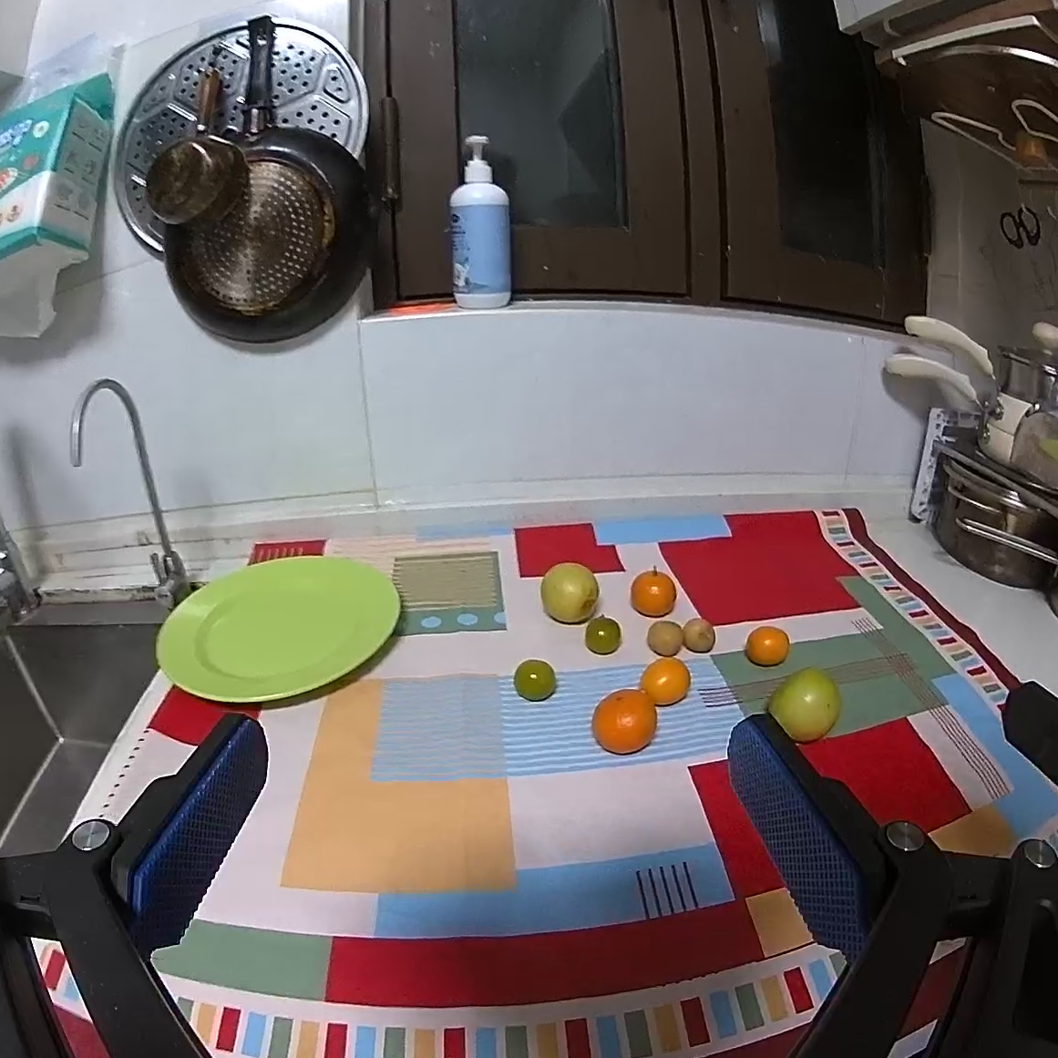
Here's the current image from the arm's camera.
Question: If you counted objects on each side of the photo's vertical midline, which side's count, right or left, would leave out the empty green plate at x=279, y=625?
Answer: right

Question: To keep the green apple at x=806, y=703 in the shot while discarding one half, right or left, which half goes?
Answer: left

Question: Which object has less sideways clearance from the picture's right border, the yellow-green apple at x=567, y=591 or the green apple at x=806, y=703?
Answer: the green apple

